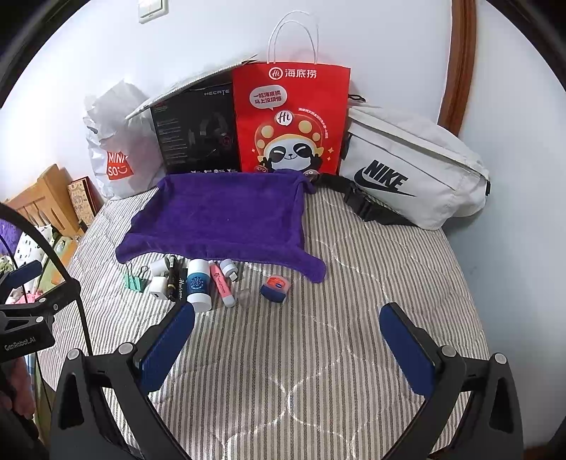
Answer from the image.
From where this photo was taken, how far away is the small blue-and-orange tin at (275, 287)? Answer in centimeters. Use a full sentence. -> Measured from the camera, the small blue-and-orange tin at (275, 287) is 30.0 centimeters away.
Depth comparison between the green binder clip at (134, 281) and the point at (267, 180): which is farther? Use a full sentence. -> Ranking the green binder clip at (134, 281) and the point at (267, 180) by depth, the farther comes out as the point at (267, 180).
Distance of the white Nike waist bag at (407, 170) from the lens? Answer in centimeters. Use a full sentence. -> The range from the camera to the white Nike waist bag at (407, 170) is 35.8 centimeters.
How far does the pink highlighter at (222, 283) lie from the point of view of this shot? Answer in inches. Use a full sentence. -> In camera coordinates, the pink highlighter at (222, 283) has a depth of 12.3 inches.
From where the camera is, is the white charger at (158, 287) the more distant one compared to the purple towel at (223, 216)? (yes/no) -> no
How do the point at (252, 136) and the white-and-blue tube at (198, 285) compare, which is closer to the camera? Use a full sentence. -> Measured from the camera, the closer of the point at (252, 136) and the white-and-blue tube at (198, 285) is the white-and-blue tube at (198, 285).
